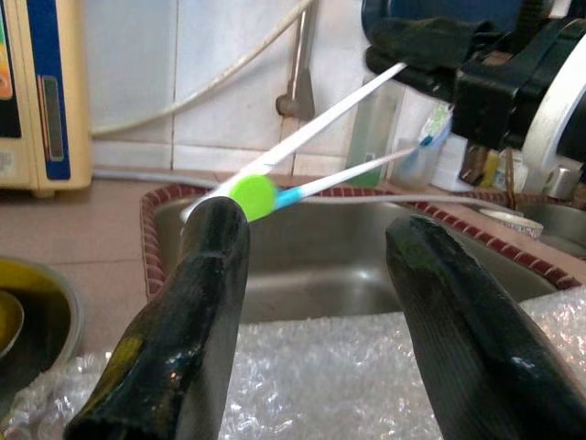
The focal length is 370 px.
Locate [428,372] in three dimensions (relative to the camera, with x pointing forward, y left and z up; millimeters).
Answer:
(79, -29, -33)

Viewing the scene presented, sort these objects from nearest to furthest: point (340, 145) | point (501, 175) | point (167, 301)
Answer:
point (167, 301) < point (340, 145) < point (501, 175)

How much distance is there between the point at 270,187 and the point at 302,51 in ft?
1.334

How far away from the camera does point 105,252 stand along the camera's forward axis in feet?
0.937

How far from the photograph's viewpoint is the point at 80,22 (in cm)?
30.4

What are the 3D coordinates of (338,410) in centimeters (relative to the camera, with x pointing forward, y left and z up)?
(14.5, -1.7, -7.6)

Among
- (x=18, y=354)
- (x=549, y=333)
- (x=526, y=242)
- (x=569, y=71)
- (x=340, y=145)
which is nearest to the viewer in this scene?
(x=569, y=71)

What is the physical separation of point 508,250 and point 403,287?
42.6cm

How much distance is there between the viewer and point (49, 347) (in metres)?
0.167

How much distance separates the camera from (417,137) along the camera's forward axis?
64.6 cm

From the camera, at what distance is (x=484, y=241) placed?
472 mm

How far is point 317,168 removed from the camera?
24.24 inches

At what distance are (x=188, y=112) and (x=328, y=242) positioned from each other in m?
0.276

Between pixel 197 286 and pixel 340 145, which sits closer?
pixel 197 286

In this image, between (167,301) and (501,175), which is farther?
(501,175)

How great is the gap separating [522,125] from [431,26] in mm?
67

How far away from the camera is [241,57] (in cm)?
50.2

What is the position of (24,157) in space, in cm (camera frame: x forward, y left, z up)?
(30.8, 23.0, 5.3)

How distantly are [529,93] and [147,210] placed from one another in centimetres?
34.5

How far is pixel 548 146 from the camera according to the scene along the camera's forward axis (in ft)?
0.437

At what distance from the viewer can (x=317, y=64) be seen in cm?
55.2

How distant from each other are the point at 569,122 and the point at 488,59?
0.043 m

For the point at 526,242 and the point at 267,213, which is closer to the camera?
the point at 267,213
